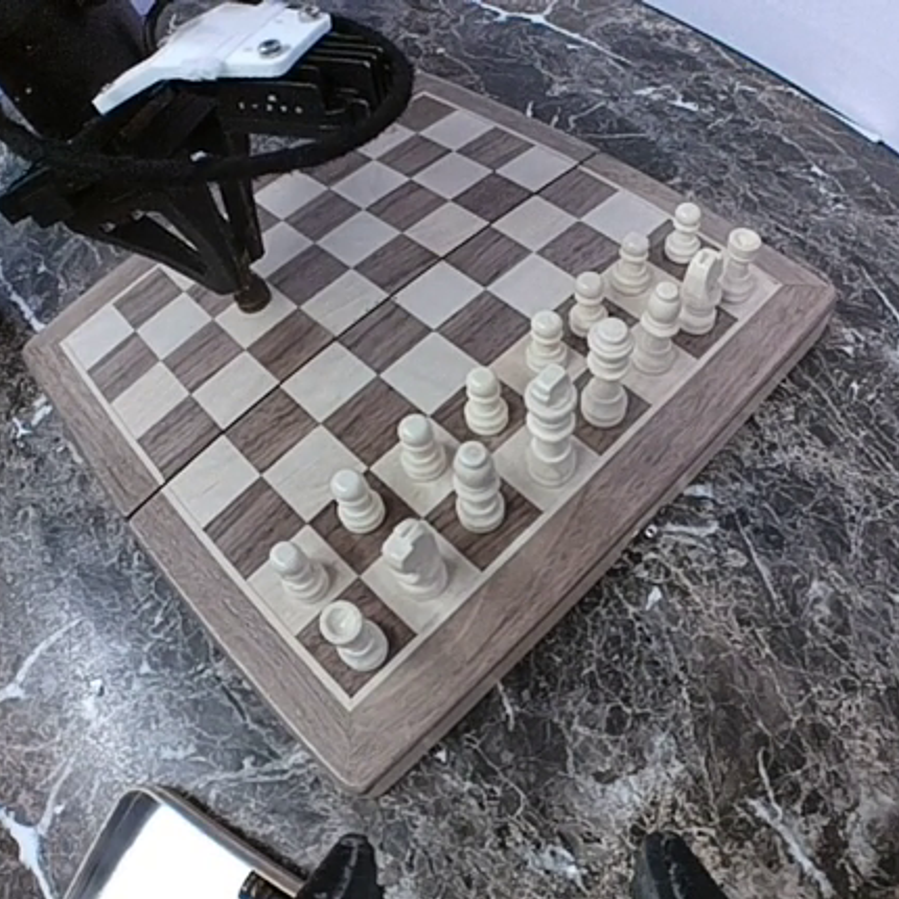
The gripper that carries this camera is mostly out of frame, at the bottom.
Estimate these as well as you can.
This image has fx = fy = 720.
Query: Figure out if the end effector must move up or down in its own image frame to point at the board at x=415, y=251.
Result: Up.
Query: What lateral offset do the fingertips have to make up to be aligned with the metal tray at x=164, y=868?
Result: 5.0 inches left.
Query: From what the wrist cam shows, up or down to be dead-on the metal tray at x=164, y=868?
Result: Down.
Query: hmm, the board at x=415, y=251... left of my hand or right?
Result: Left.
